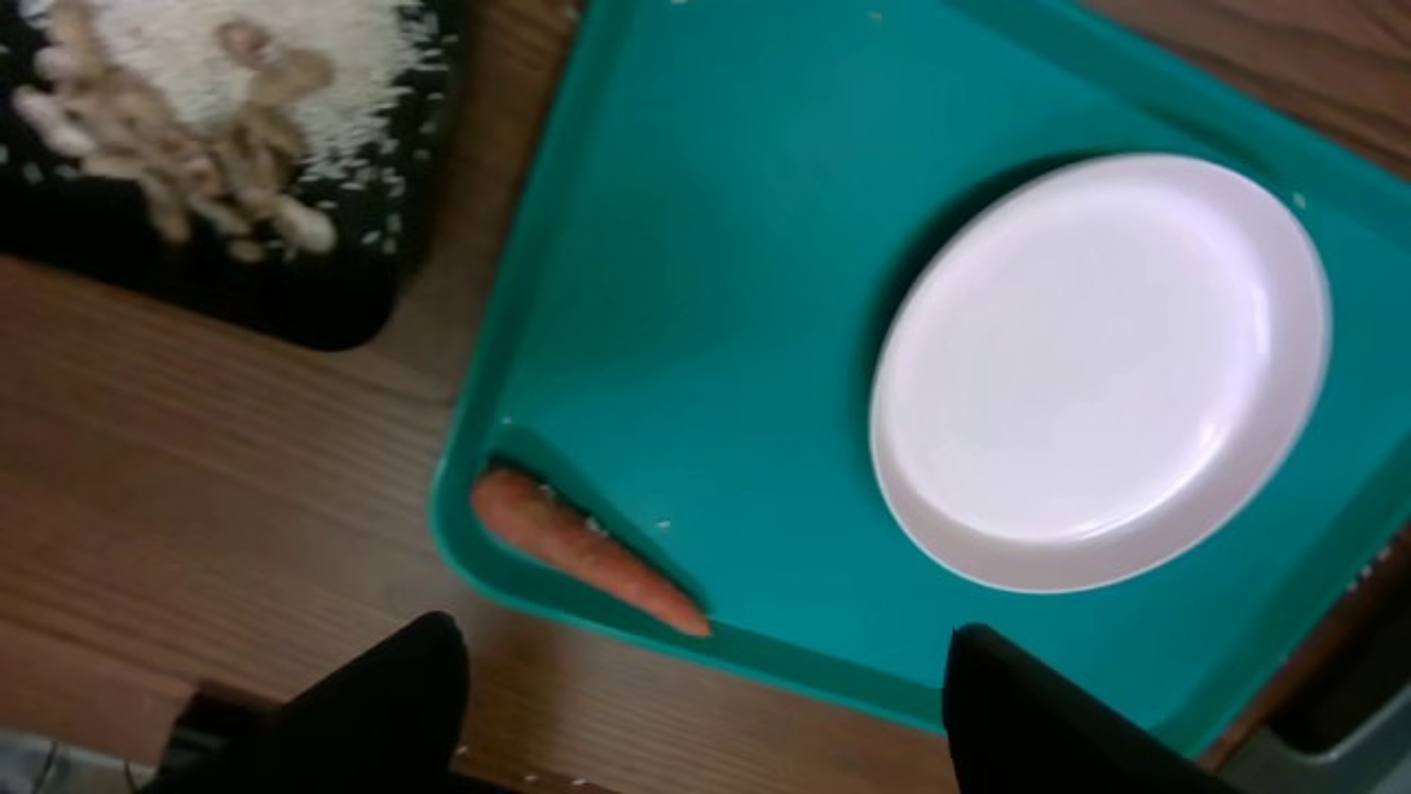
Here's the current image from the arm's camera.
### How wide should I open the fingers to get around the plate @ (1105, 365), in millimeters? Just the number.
193

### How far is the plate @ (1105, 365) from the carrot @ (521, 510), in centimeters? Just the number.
24.9

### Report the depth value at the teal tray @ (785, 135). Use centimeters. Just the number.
26.4

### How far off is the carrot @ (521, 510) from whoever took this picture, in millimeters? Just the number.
283

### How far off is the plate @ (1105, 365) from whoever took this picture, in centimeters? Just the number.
30.0

